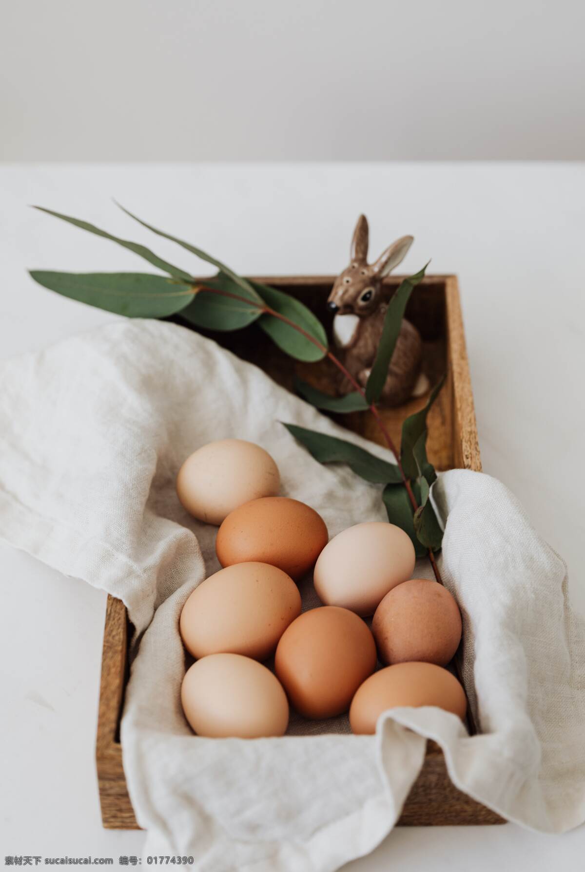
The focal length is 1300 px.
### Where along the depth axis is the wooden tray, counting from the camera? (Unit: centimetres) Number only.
74.4

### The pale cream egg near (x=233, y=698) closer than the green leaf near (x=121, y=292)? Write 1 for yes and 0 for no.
1

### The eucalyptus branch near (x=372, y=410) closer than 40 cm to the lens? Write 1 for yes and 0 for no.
0

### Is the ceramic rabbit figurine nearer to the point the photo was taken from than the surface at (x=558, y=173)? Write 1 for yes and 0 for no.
1

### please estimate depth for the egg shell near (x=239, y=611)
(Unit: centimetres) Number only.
58.1

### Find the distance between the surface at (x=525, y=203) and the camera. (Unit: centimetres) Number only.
92.3

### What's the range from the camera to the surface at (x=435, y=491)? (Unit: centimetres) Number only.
65.7

